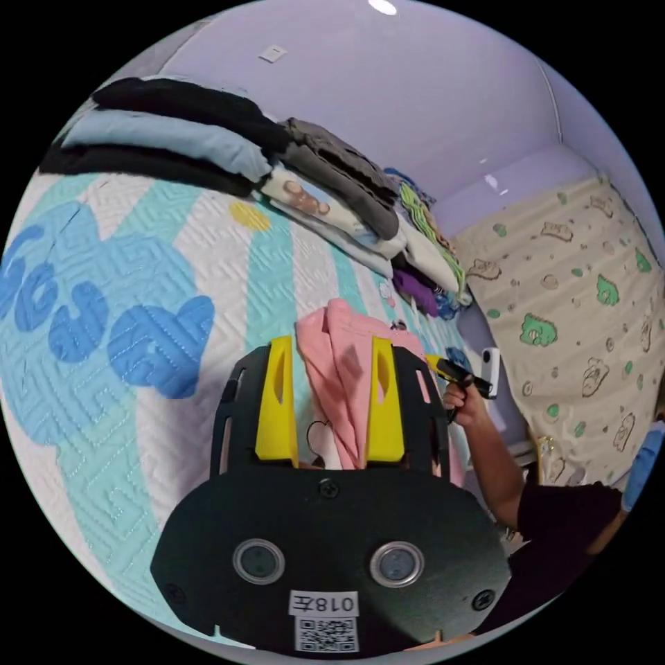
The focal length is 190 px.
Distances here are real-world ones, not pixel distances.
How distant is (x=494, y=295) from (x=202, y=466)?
1634 millimetres

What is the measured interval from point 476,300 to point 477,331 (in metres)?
0.233

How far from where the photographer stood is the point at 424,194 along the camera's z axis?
138.1 cm

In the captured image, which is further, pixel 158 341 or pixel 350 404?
pixel 350 404

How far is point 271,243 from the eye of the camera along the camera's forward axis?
1.071 ft

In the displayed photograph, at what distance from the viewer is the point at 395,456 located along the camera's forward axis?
0.062 meters

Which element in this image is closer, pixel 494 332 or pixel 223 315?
pixel 223 315

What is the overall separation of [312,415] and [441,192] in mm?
2192

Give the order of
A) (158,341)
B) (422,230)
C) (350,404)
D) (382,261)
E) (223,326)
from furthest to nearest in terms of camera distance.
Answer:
1. (422,230)
2. (382,261)
3. (350,404)
4. (223,326)
5. (158,341)

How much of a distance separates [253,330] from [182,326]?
0.090 meters

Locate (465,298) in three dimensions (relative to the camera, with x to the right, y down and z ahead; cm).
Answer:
(93.7, -28.7, 121.0)

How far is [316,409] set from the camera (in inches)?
10.16

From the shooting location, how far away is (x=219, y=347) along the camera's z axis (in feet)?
0.651

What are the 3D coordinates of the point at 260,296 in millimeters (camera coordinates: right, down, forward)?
(-107, -62, 271)

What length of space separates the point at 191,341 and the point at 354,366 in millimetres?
226

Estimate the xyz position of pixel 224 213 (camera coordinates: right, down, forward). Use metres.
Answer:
(-0.188, -0.215, 0.264)

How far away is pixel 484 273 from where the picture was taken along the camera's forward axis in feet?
3.837

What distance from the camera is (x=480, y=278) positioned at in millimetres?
1196

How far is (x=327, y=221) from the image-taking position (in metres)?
0.413

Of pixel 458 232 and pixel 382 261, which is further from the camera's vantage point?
pixel 458 232

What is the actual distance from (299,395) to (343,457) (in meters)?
0.110

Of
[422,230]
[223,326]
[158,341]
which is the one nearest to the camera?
[158,341]

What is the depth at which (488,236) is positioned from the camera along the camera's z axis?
1.151 meters
